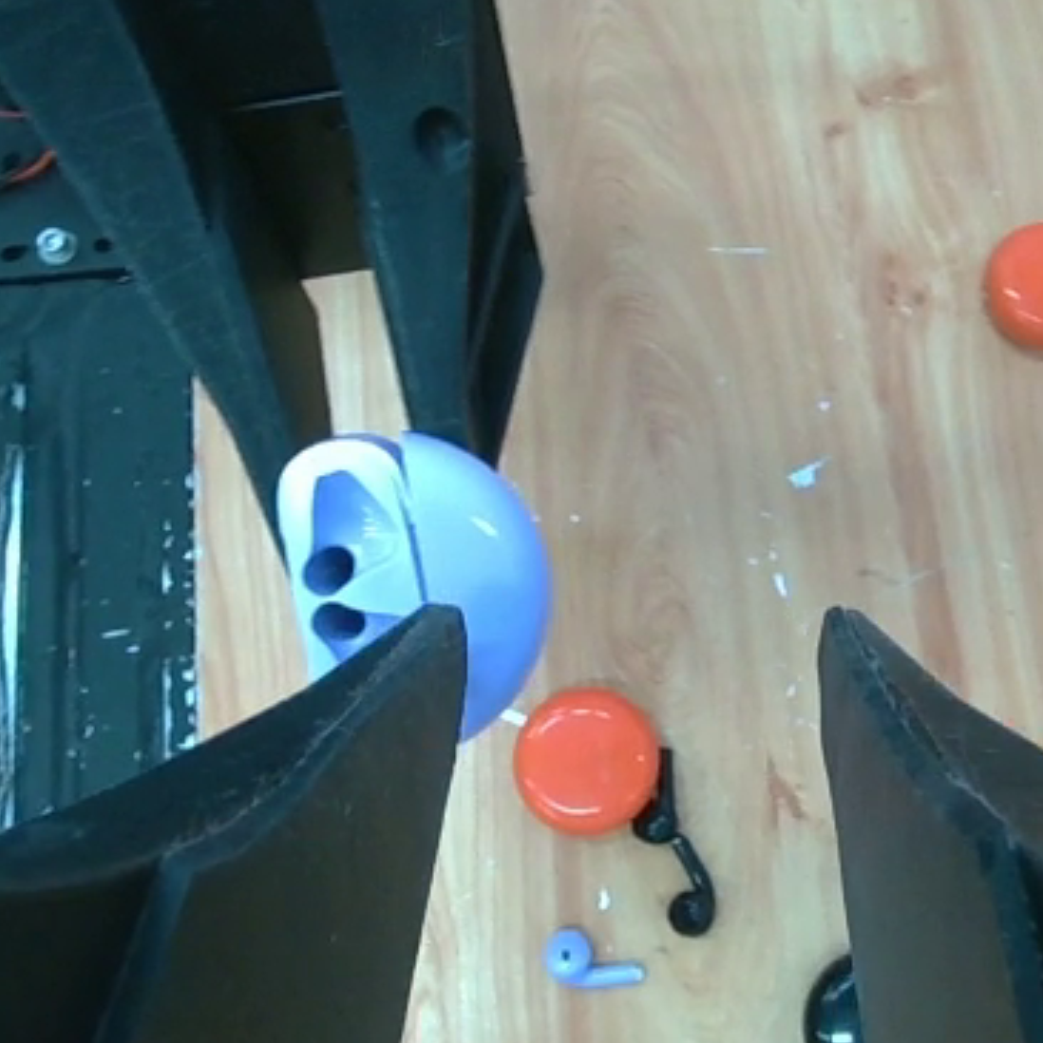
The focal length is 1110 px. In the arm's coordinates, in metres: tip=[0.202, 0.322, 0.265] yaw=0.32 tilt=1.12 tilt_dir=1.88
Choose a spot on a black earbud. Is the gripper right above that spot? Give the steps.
Black earbud: pixel (691, 913)
Spot straight below the gripper: (639, 723)
Gap right in the image ≈ 0.018 m
Gap up in the image ≈ -0.062 m
Image right, in the arm's axes = (cos(yaw), sin(yaw)) = (cos(0.32), sin(0.32)) = (0.949, 0.315)
Image up, in the arm's axes = (-sin(yaw), cos(yaw)) = (-0.315, 0.949)
Move = gap right * image right + gap up * image up = 0.018 * (0.949, 0.315) + (-0.062) * (-0.315, 0.949) = (0.037, -0.053) m
New position = tip + move = (0.202, 0.322) + (0.037, -0.053) = (0.239, 0.269) m
Distance to move = sqrt(0.037^2 + (-0.053)^2) = 0.065 m
Lined up (within 0.02 m)? 0.065 >= 0.02, so no
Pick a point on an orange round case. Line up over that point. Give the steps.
Orange round case: pixel (588, 759)
Spot straight below the gripper: (639, 723)
Gap right in the image ≈ -0.017 m
Gap up in the image ≈ -0.012 m
Image right, in the arm's axes = (cos(yaw), sin(yaw)) = (cos(0.32), sin(0.32)) = (0.949, 0.315)
Image up, in the arm's axes = (-sin(yaw), cos(yaw)) = (-0.315, 0.949)
Move = gap right * image right + gap up * image up = -0.017 * (0.949, 0.315) + (-0.012) * (-0.315, 0.949) = (-0.012, -0.017) m
New position = tip + move = (0.202, 0.322) + (-0.012, -0.017) = (0.190, 0.305) m
Distance to move = sqrt((-0.012)^2 + (-0.017)^2) = 0.021 m
Lined up to begin with (within 0.02 m)? 0.021 >= 0.02, so no
